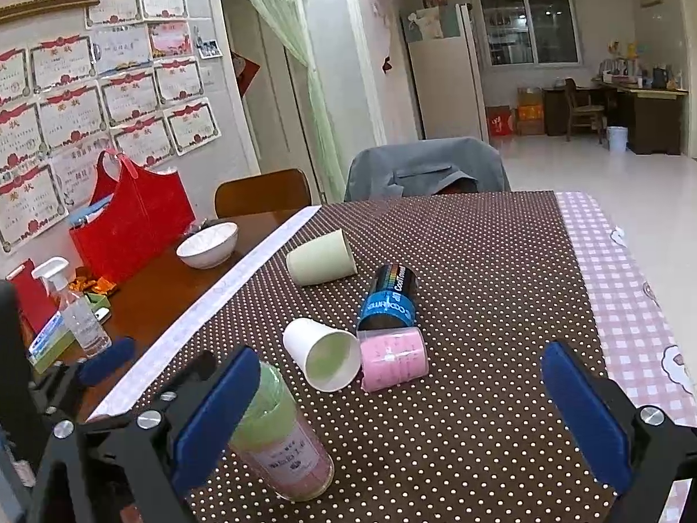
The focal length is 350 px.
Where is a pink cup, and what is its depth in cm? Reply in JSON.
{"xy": [394, 358], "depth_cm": 34.1}
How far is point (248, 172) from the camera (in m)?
1.637
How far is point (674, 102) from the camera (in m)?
2.675
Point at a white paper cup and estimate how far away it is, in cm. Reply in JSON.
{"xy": [325, 353], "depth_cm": 38.1}
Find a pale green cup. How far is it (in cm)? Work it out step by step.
Location: (322, 256)
Edge pixels: (289, 274), (352, 250)
Span in pixels = sqrt((352 - 289)^2 + (274 - 250)^2) = 67 px
Physical span: about 11.2 cm
Distance = focal length * physical span / span in pixels = 350 * 11.2 / 67 = 58.5 cm
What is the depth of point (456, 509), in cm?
22.6
